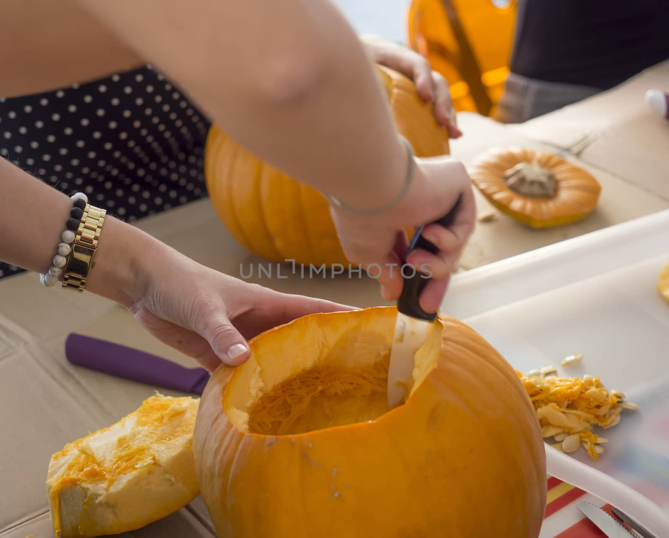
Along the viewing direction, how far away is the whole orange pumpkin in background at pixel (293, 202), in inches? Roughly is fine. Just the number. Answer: 36
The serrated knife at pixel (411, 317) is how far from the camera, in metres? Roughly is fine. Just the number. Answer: 0.62
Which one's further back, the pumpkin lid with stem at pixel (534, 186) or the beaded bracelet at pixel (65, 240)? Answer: pumpkin lid with stem
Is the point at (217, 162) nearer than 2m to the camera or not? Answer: yes
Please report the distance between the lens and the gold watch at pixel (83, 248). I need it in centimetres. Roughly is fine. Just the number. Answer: 68
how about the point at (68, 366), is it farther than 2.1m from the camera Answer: no
